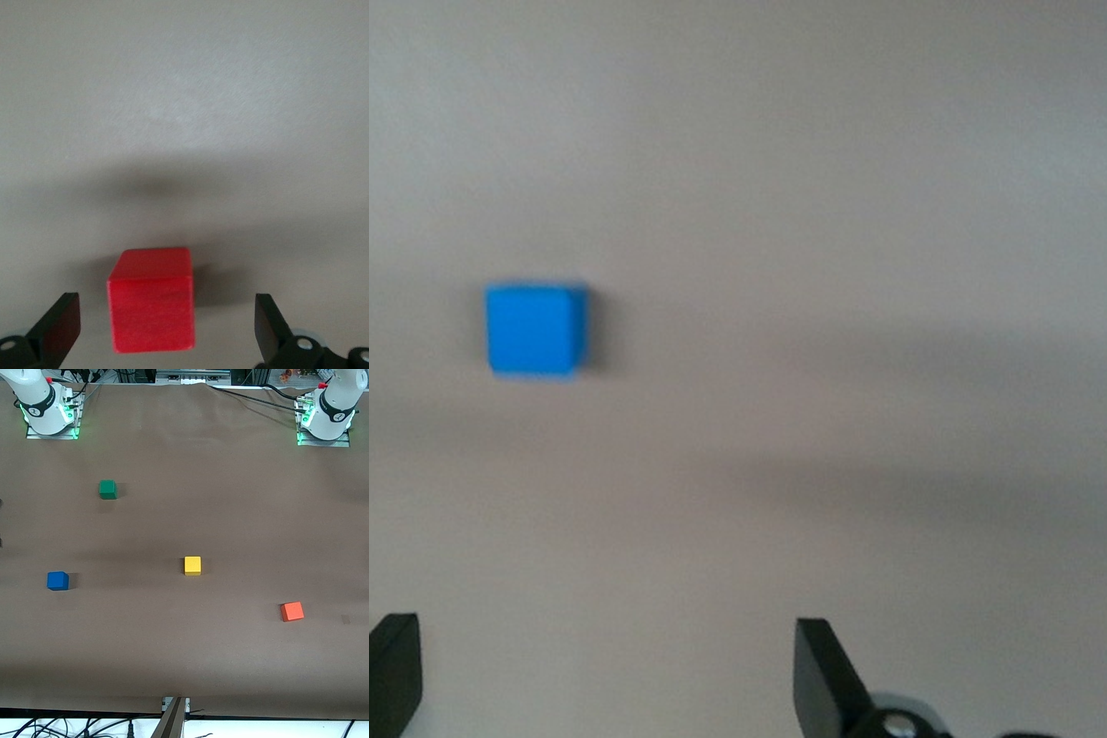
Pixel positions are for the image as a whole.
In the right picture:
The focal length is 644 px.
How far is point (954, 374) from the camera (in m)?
0.393
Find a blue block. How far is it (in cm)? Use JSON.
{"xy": [536, 329], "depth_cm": 35.9}
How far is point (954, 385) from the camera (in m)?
0.395
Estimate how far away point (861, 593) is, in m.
0.442
